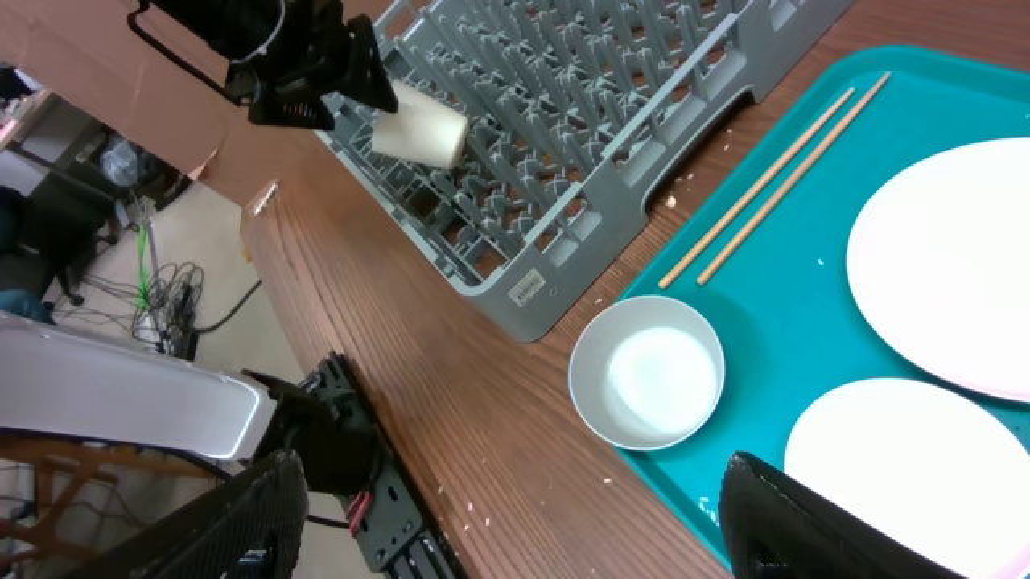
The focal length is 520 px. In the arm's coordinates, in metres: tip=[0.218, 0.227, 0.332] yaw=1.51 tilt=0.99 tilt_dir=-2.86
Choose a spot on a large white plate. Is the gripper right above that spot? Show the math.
Large white plate: at (939, 243)
Spot straight below the gripper: (731, 535)
Gap right in the picture ≈ 0.174 m
Gap up in the picture ≈ 0.187 m
Picture right, in the arm's axes = (cos(yaw), sin(yaw)) = (cos(1.51), sin(1.51)) = (0.061, 0.998)
Picture up, in the arm's axes = (-sin(yaw), cos(yaw)) = (-0.998, 0.061)
Move = gap right × picture right + gap up × picture up = 0.174 × (0.061, 0.998) + 0.187 × (-0.998, 0.061) = (-0.176, 0.185) m
New position = tip + move = (0.218, 0.227) + (-0.176, 0.185) = (0.042, 0.412) m
Length of the move = √((-0.176)² + 0.185²) = 0.255 m
Lined up (within 0.02 m)? 0.255 ≥ 0.02, so no
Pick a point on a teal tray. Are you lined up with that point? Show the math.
Teal tray: at (802, 346)
Spot straight below the gripper: (731, 535)
Gap right in the picture ≈ 0.072 m
Gap up in the picture ≈ 0.128 m
Picture right, in the arm's axes = (cos(yaw), sin(yaw)) = (cos(1.51), sin(1.51)) = (0.061, 0.998)
Picture up, in the arm's axes = (-sin(yaw), cos(yaw)) = (-0.998, 0.061)
Move = gap right × picture right + gap up × picture up = 0.072 × (0.061, 0.998) + 0.128 × (-0.998, 0.061) = (-0.123, 0.080) m
New position = tip + move = (0.218, 0.227) + (-0.123, 0.080) = (0.095, 0.307) m
Length of the move = √((-0.123)² + 0.080²) = 0.147 m
Lined up (within 0.02 m)? 0.147 ≥ 0.02, so no
